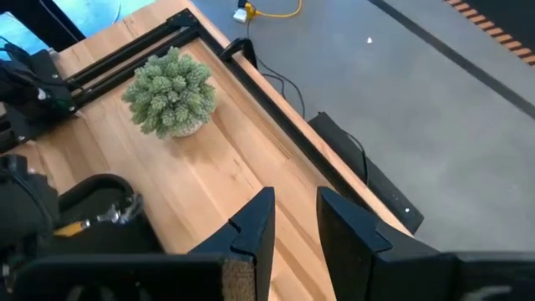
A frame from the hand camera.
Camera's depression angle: 67 degrees
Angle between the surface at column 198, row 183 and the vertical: 90 degrees
